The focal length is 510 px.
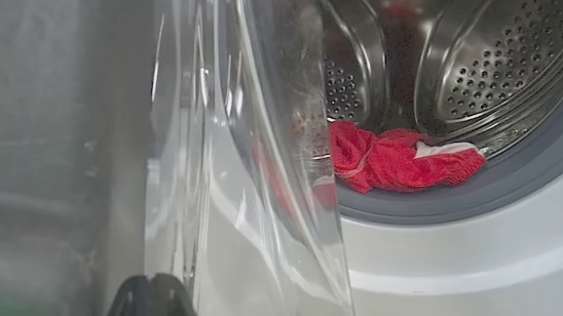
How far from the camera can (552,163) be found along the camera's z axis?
1.657 feet

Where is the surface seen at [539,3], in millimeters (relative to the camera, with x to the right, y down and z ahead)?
(321, -194, 752)

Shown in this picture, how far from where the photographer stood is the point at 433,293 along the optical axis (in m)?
0.570

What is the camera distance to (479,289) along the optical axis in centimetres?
56.0

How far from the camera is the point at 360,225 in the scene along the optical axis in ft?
1.878

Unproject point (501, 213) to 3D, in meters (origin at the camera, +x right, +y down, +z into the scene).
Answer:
(0.205, 0.056, 0.540)

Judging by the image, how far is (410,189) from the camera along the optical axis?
22.41 inches

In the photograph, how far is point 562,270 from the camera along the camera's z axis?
534mm

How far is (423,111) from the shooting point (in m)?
0.847

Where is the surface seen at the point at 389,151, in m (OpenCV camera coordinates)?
(0.110, -0.005, 0.575)

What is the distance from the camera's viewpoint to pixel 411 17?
810 millimetres

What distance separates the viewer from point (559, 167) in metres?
0.505
